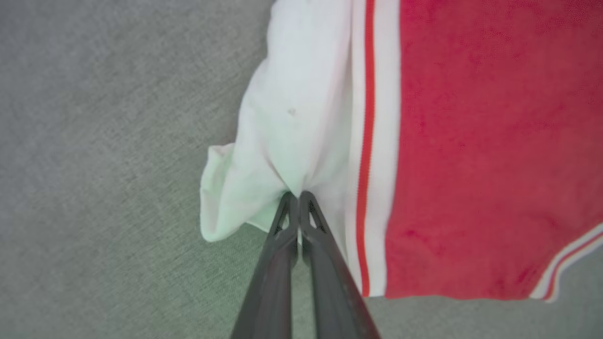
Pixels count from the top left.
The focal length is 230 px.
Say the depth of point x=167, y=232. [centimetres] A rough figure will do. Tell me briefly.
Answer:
Seen from the camera, point x=167, y=232 lies at a depth of 10 centimetres.
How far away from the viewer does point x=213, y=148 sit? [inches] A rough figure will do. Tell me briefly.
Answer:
In camera coordinates, point x=213, y=148 has a depth of 4 inches.
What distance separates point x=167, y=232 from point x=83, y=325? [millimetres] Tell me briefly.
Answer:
Going straight from point x=167, y=232 to point x=83, y=325 covers 80 millimetres.
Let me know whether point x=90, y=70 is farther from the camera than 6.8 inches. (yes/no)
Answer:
No
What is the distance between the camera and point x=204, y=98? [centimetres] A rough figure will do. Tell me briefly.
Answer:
Point x=204, y=98 sits 9 centimetres from the camera.
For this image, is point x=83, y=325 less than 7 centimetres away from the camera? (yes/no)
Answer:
No
